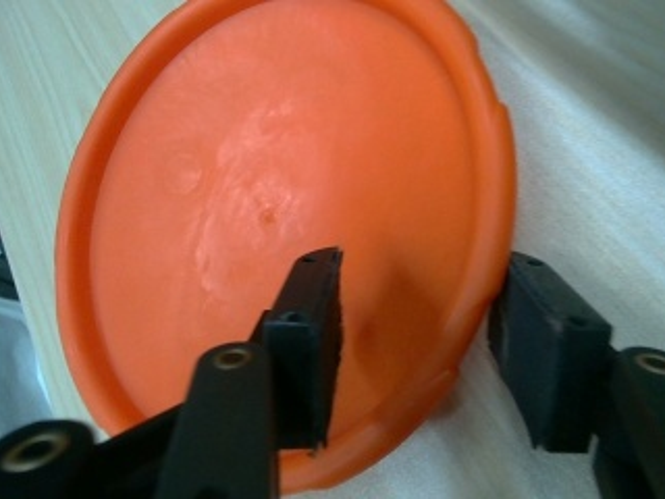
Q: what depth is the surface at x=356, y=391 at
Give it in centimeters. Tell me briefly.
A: About 10.8 cm.
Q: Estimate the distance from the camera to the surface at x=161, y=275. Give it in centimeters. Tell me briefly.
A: 15.1 cm, roughly.
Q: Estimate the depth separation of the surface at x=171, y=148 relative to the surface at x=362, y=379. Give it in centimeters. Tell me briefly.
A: Something like 4.6 cm.
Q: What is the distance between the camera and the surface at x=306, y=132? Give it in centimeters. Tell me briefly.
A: Roughly 13.5 cm from the viewpoint.
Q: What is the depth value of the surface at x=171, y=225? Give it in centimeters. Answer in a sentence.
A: It's 15.2 cm away.
